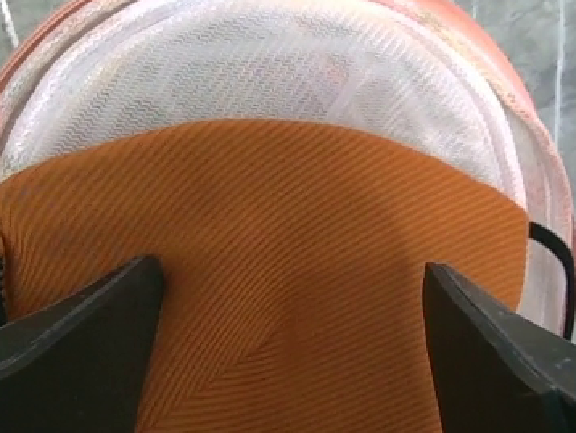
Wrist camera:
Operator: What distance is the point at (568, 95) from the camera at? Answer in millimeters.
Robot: about 244 mm
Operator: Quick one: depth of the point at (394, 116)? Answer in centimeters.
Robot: about 16.9 cm
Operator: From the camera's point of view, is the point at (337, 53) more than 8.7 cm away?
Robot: yes
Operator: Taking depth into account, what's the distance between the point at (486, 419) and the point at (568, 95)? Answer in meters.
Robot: about 0.188 m
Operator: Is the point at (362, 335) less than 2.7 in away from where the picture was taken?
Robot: no
